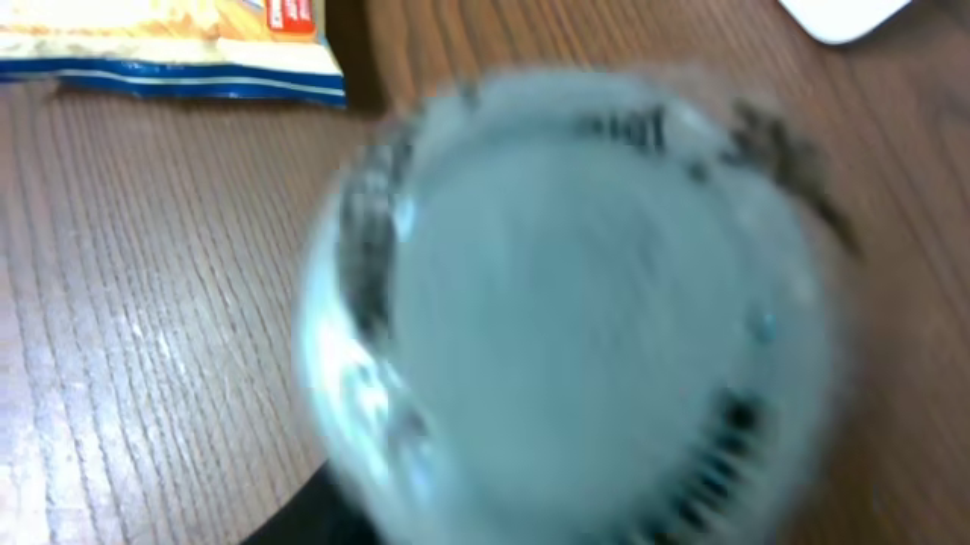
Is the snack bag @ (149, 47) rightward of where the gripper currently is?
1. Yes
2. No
2. No
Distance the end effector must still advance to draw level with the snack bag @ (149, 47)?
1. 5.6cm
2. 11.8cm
2. 11.8cm
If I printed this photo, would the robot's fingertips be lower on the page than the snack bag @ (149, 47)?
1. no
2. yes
2. yes
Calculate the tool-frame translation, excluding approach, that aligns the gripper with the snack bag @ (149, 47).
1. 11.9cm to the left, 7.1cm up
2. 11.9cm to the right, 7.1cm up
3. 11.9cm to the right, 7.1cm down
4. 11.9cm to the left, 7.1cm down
1. 11.9cm to the left, 7.1cm up
